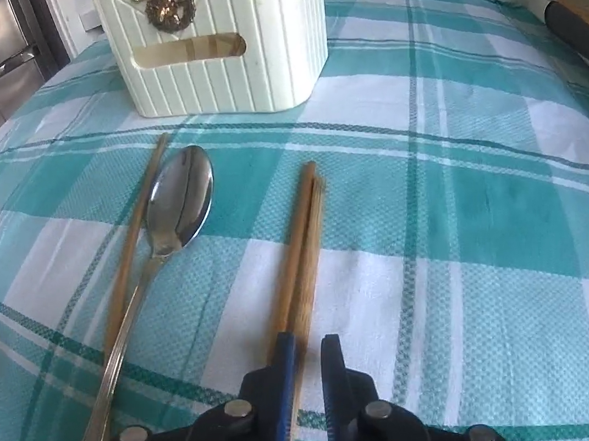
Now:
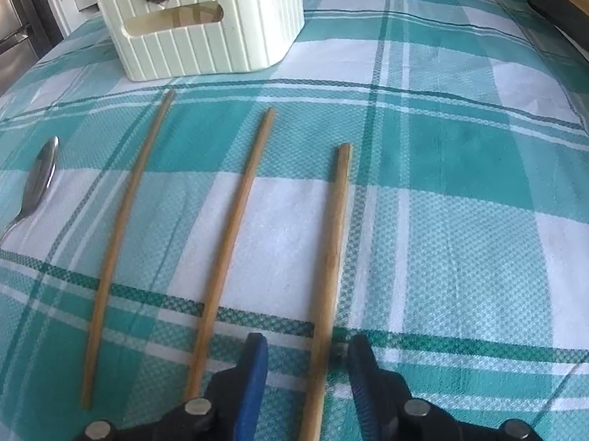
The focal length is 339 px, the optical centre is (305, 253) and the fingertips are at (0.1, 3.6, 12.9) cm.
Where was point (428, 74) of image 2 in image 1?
[466, 118]
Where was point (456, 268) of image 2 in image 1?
[510, 352]
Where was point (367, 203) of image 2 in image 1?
[417, 280]
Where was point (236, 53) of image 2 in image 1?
[259, 91]
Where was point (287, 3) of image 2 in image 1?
[313, 33]
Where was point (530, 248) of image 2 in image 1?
[579, 320]
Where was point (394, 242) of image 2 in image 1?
[449, 327]
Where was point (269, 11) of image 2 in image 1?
[295, 44]
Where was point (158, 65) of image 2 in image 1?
[171, 101]
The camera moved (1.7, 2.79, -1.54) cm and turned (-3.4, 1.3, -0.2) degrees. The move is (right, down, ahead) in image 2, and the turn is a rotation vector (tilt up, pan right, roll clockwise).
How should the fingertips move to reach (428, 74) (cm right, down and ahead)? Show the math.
Match in image 1: (466, 118)
Lens distortion: too large to triangulate
Depth ~ 22.0 cm
Right of the camera ~ 9.4 cm
Down from the camera ~ -13.7 cm
Offset = (right, down, depth) - fingertips = (9.4, -13.7, 22.0) - (0.1, 3.6, 12.9) = (9.3, -17.3, 9.1) cm
Between the fingers? no
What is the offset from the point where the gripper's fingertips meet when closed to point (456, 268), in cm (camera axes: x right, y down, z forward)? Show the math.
Match in image 1: (510, 352)
Lens distortion: too large to triangulate
Depth ~ 14.0 cm
Right of the camera ~ 6.7 cm
Down from the camera ~ 0.7 cm
Offset = (right, down, depth) - fingertips = (6.7, 0.7, 14.0) - (0.1, 3.6, 12.9) = (6.6, -2.9, 1.1) cm
Between the fingers? no
